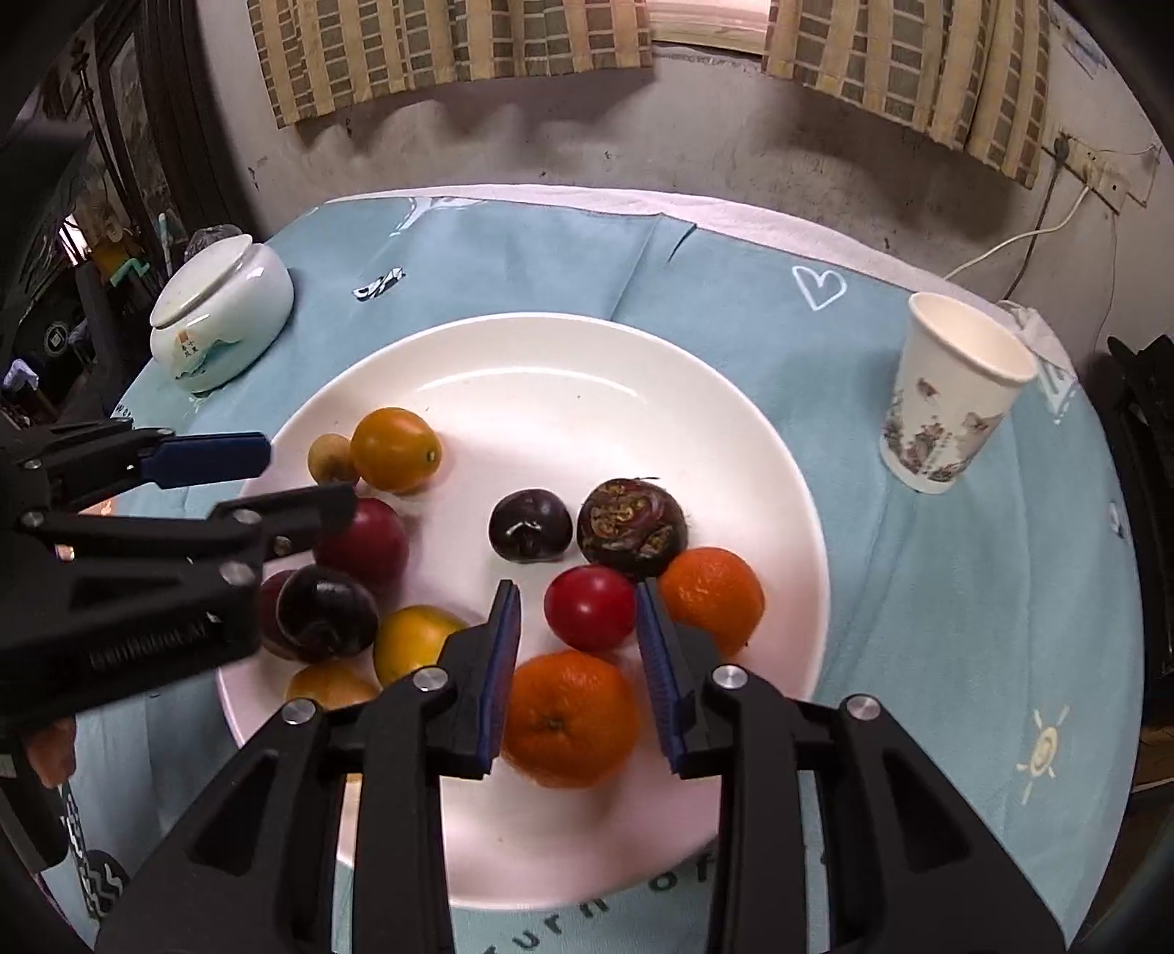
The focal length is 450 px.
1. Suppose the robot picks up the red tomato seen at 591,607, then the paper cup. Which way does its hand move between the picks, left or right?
right
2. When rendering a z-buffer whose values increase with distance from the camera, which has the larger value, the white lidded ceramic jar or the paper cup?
the white lidded ceramic jar
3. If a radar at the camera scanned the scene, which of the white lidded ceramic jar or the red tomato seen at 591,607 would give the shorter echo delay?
the red tomato
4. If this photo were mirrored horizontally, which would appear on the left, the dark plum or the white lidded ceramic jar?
the dark plum
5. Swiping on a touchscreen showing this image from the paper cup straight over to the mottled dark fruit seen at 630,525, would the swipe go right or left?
left
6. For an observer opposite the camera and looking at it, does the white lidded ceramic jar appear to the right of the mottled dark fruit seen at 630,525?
yes
